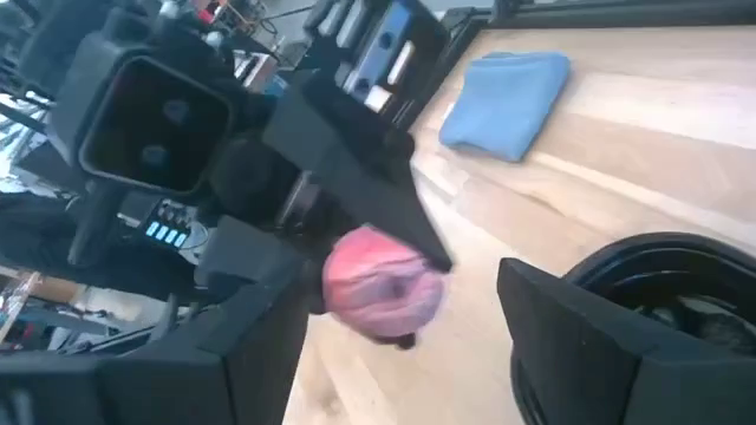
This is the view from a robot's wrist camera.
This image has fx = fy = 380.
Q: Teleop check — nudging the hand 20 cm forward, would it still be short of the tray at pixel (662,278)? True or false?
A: False
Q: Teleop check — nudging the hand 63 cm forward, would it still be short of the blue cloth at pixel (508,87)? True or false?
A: False
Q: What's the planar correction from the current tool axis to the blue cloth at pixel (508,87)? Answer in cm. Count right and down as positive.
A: 13.6, -3.5
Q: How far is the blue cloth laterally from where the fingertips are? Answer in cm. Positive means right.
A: 13.6
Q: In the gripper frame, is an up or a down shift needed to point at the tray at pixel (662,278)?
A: down
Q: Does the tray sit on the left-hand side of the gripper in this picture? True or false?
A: False
